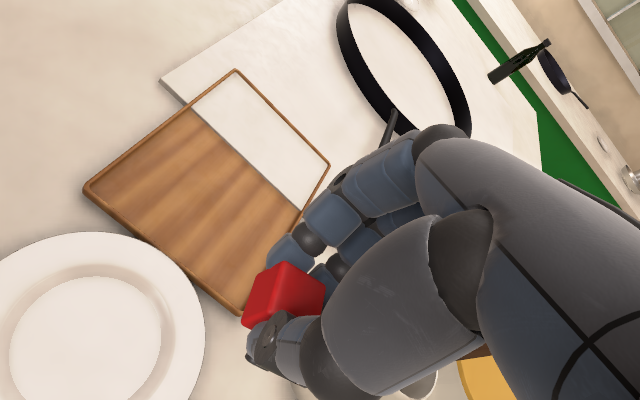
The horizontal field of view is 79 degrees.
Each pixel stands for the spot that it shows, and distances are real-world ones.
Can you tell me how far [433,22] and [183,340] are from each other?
5.692 ft

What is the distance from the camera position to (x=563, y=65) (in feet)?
13.24

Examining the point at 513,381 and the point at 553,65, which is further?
the point at 553,65

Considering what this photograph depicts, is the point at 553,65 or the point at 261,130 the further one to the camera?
the point at 553,65

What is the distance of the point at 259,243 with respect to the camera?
0.65 meters

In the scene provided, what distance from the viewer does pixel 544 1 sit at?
375.3cm

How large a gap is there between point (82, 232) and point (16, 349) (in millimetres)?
138

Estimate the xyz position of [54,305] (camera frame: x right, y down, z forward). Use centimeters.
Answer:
(-29.8, 11.8, 43.9)

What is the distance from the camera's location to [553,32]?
388.5cm

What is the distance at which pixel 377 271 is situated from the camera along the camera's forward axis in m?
0.08

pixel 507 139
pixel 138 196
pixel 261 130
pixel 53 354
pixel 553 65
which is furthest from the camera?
pixel 553 65

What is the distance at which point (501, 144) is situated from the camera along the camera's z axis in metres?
1.67

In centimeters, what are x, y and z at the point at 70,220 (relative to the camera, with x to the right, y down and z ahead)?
(-31.2, 2.6, 48.9)

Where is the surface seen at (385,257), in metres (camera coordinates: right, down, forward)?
(0.013, 0.011, 0.077)

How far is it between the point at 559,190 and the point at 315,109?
0.86 metres

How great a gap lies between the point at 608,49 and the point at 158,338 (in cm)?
477.9

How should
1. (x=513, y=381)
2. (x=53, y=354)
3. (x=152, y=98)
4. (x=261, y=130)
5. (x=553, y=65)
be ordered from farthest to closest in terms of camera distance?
(x=553, y=65)
(x=261, y=130)
(x=152, y=98)
(x=53, y=354)
(x=513, y=381)

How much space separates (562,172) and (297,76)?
3125 millimetres

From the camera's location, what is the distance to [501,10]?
3.08 metres

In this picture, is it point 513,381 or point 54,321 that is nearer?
point 513,381

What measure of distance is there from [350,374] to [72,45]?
686 millimetres

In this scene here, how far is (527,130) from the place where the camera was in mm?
2094

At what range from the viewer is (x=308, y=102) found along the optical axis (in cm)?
89.6
